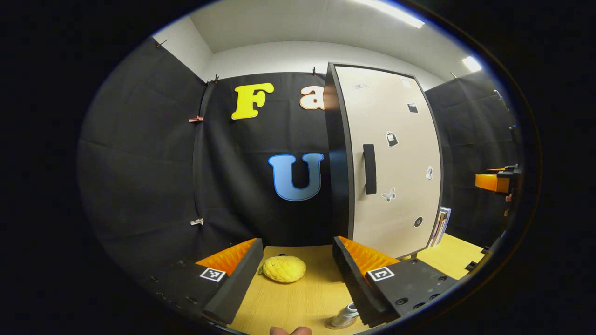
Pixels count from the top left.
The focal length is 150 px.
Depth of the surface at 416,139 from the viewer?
39.4cm

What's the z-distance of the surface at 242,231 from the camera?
79.5cm

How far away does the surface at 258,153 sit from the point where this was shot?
81.1cm

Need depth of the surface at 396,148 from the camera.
39.4cm

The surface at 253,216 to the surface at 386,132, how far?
80.9cm

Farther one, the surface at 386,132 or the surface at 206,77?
the surface at 206,77

